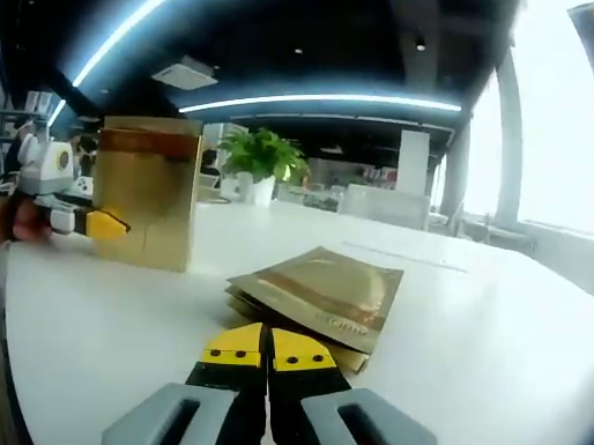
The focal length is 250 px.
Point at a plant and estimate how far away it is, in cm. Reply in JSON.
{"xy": [264, 155], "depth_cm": 91.4}
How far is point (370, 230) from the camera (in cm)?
76.6
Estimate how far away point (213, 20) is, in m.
2.32
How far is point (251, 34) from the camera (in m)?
2.62
